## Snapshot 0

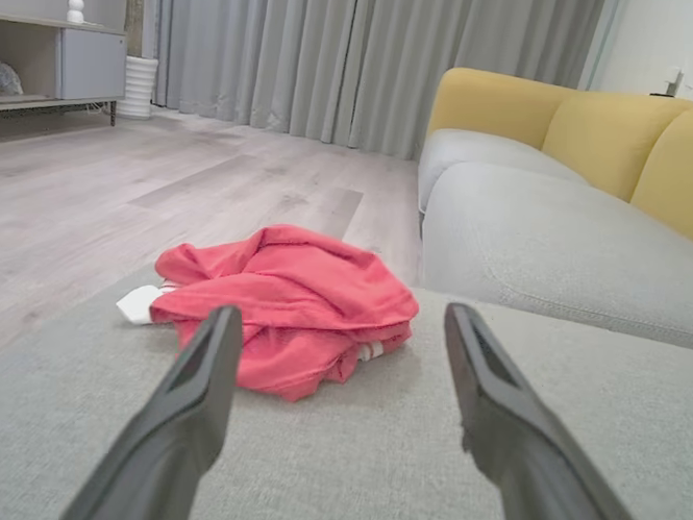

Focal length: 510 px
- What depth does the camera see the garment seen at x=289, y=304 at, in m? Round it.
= 0.3
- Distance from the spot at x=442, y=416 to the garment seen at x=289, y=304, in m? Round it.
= 0.1
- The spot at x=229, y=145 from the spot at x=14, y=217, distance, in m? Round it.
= 1.6
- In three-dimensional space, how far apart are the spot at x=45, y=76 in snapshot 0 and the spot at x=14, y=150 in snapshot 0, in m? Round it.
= 0.5
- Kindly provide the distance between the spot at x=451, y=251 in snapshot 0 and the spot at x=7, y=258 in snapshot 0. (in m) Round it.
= 1.0
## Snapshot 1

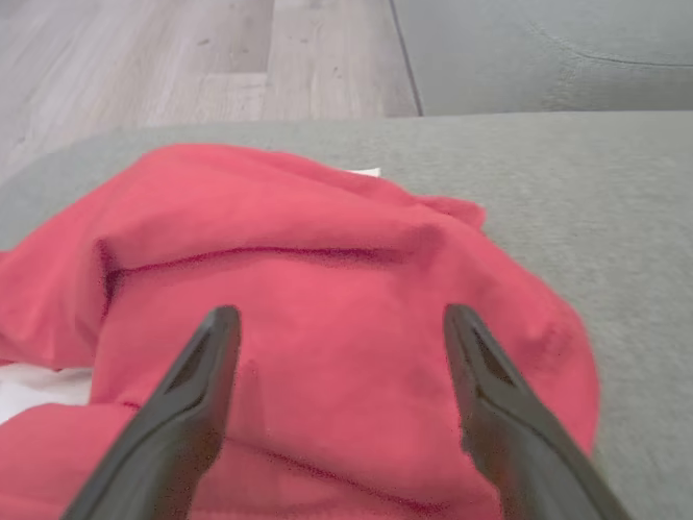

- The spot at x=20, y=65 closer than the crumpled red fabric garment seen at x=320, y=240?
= no
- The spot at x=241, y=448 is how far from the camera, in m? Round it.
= 0.1
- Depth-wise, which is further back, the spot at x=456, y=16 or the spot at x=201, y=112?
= spot at x=201, y=112
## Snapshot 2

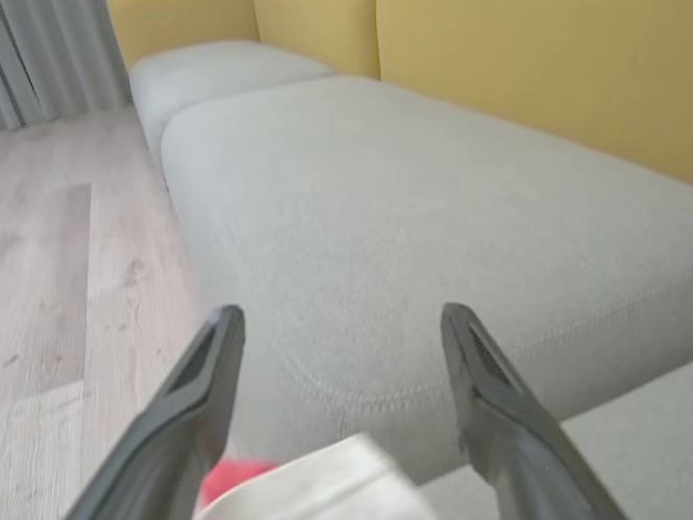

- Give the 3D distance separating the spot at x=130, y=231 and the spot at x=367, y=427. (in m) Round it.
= 1.3
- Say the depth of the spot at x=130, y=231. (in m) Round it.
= 1.5
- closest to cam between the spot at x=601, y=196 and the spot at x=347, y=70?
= spot at x=601, y=196
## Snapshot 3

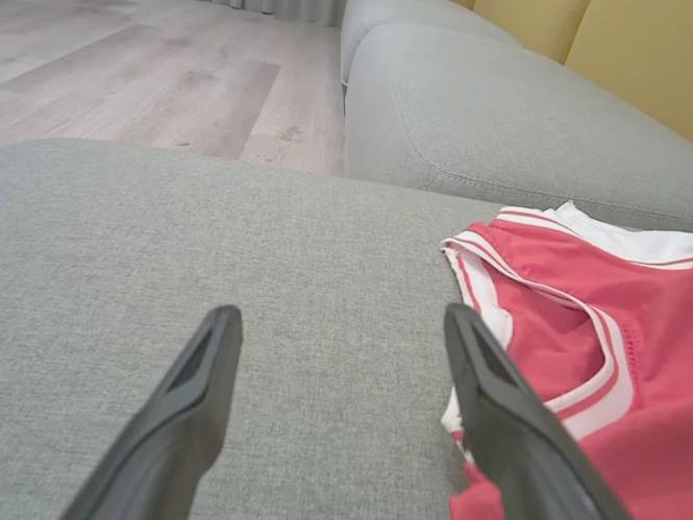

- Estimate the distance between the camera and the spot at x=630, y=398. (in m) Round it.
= 0.2
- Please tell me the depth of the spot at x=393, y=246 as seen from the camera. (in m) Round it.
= 0.3
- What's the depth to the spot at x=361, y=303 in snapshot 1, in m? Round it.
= 0.1
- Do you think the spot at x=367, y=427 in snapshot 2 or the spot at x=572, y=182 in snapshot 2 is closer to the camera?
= spot at x=367, y=427 in snapshot 2
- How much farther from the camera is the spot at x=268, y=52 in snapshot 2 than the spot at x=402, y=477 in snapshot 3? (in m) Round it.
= 1.6
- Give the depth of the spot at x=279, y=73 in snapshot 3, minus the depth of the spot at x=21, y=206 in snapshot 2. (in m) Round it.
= 0.3
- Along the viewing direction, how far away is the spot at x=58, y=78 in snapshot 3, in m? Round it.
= 1.5
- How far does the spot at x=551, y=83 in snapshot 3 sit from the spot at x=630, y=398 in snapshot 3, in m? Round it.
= 0.9
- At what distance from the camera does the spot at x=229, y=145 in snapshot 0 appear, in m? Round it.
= 2.9
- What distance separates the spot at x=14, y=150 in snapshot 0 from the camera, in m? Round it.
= 2.0
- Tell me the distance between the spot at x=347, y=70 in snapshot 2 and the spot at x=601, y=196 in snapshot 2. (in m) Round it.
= 1.1
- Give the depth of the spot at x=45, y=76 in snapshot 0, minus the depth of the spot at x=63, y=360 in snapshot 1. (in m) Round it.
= 2.1
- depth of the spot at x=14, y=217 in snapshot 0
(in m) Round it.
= 1.4
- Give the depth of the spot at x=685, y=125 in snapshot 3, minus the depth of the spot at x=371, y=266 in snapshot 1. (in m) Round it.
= 0.8
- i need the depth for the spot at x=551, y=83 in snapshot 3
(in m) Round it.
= 1.0
